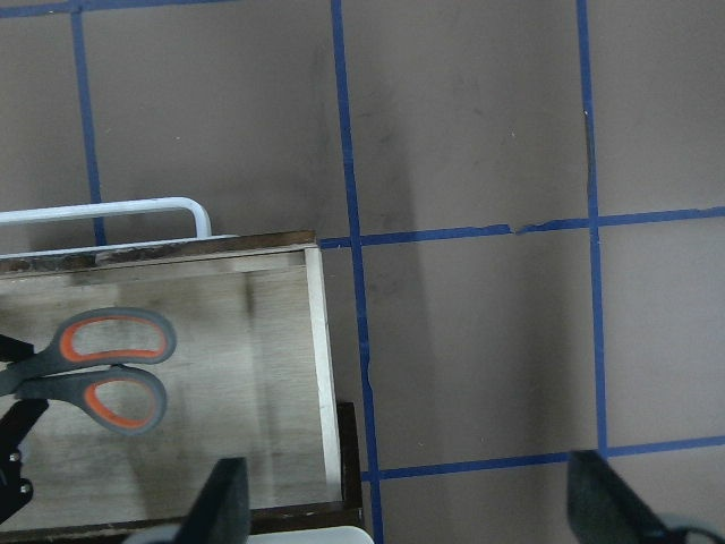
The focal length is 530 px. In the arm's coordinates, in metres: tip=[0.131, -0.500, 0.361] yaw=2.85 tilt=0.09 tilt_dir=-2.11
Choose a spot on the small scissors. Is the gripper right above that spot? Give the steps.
Small scissors: pixel (20, 379)
Spot straight below the gripper: (373, 326)
Error right in the image ≈ -0.234 m
Error up in the image ≈ -0.008 m
Image right, in the arm's axes = (cos(yaw), sin(yaw)) = (cos(2.85), sin(2.85)) = (-0.958, 0.287)
Image up, in the arm's axes = (-sin(yaw), cos(yaw)) = (-0.287, -0.958)
Move = error right · image right + error up · image up = -0.234 · (-0.958, 0.287) + (-0.008) · (-0.287, -0.958) = (0.226, -0.059) m
Target = tip + move = (0.131, -0.500) + (0.226, -0.059) = (0.357, -0.559) m
Length of the move = √(0.226² + (-0.059)²) = 0.234 m
Lined up (within 0.02 m)? 0.234 ≥ 0.02, so no
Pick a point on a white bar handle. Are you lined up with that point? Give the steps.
White bar handle: pixel (175, 203)
Spot straight below the gripper: (373, 326)
Error right in the image ≈ -0.140 m
Error up in the image ≈ 0.107 m
Image right, in the arm's axes = (cos(yaw), sin(yaw)) = (cos(2.85), sin(2.85)) = (-0.958, 0.287)
Image up, in the arm's axes = (-sin(yaw), cos(yaw)) = (-0.287, -0.958)
Move = error right · image right + error up · image up = -0.140 · (-0.958, 0.287) + 0.107 · (-0.287, -0.958) = (0.103, -0.143) m
Target = tip + move = (0.131, -0.500) + (0.103, -0.143) = (0.234, -0.643) m
Length of the move = √(0.103² + (-0.143)²) = 0.176 m
Lined up (within 0.02 m)? 0.176 ≥ 0.02, so no
